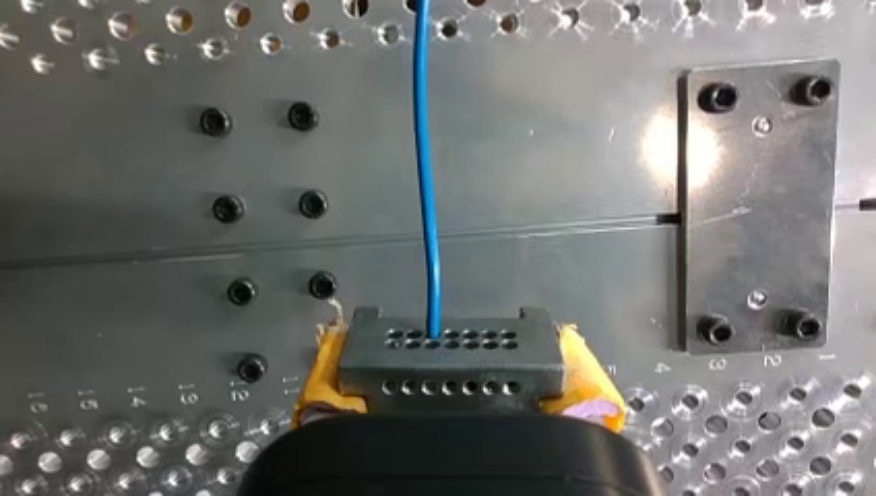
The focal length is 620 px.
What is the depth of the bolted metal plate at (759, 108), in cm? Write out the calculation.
Real span ≈ 9.8 cm
Edge pixels: (759, 65), (759, 348)
Span in pixels = 348 - 65 = 283 px
Depth = focal length * real span / span in pixels = 620 * 9.8 / 283 = 21.5 cm
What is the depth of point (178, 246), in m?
0.23
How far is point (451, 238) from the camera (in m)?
0.23
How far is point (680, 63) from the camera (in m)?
0.21
